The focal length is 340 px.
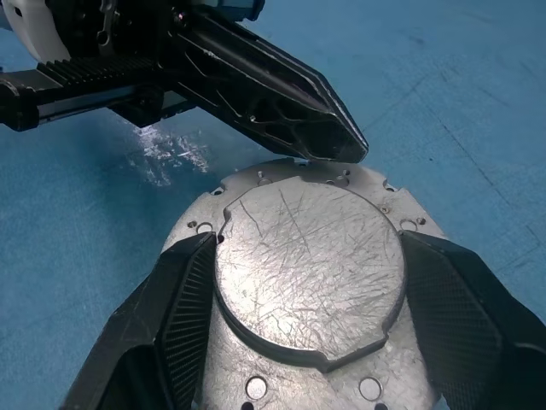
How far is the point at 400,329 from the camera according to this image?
0.088 metres

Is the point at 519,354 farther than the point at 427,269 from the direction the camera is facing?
No

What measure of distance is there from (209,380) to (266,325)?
0.019 metres

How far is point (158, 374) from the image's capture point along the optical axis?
0.062 metres

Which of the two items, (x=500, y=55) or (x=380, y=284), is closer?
(x=380, y=284)

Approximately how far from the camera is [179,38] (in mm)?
103

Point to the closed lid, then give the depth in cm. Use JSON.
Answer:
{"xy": [309, 266], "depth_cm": 9.5}

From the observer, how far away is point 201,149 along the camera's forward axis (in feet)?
0.606

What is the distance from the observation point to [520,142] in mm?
188

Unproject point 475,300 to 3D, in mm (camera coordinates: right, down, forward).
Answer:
(41, 18, 67)

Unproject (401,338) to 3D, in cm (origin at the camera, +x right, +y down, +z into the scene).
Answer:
(3.4, 3.4, 8.7)

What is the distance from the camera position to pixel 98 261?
148 millimetres

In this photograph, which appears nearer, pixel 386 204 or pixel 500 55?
pixel 386 204

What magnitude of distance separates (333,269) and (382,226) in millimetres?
21

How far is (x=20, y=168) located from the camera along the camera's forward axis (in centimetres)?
18.0

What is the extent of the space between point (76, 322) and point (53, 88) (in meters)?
0.094

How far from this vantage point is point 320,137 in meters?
0.110

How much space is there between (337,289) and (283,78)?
66mm
